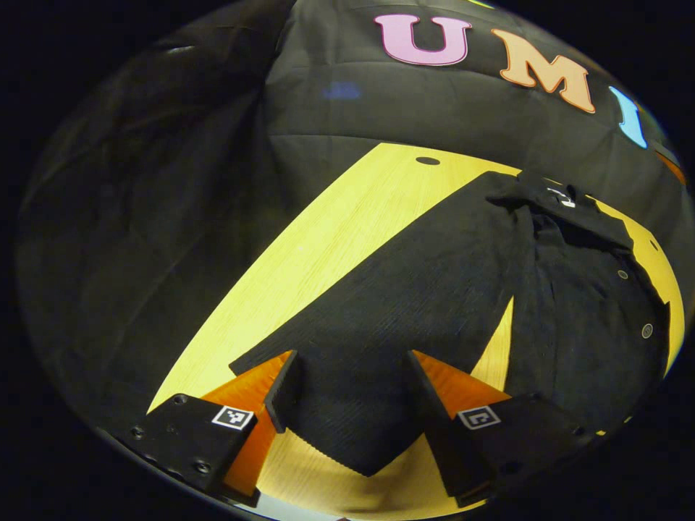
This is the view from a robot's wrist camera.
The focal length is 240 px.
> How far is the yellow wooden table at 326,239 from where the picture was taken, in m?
About 0.220 metres
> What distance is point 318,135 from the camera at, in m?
About 0.648 metres
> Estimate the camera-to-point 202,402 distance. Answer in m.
About 0.060 metres
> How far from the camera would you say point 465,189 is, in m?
About 0.296 metres
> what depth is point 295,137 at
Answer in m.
About 0.663 metres
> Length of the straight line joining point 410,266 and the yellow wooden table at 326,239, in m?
About 0.085 metres
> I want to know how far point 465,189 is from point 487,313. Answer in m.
About 0.235 metres
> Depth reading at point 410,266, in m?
About 0.187 metres
